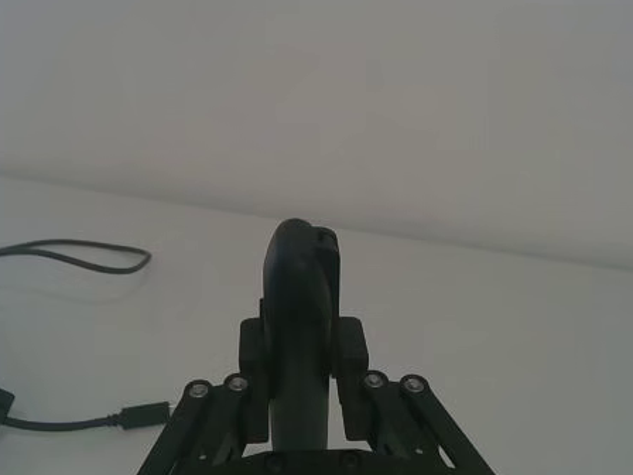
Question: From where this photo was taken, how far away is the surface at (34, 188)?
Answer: I'd estimate 0.666 m.

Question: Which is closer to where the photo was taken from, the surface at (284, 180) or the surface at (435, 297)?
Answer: Should be the surface at (435, 297).

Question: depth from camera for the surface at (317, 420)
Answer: Maybe 0.161 m.

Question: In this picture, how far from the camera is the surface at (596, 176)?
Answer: The camera is 0.566 m from the surface at (596, 176).

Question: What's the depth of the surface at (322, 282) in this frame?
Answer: That's 0.153 m.

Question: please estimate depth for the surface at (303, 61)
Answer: 0.571 m from the camera.

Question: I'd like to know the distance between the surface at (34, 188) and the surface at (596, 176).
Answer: Close to 0.637 m.

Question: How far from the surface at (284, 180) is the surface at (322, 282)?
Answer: My estimate is 0.503 m.

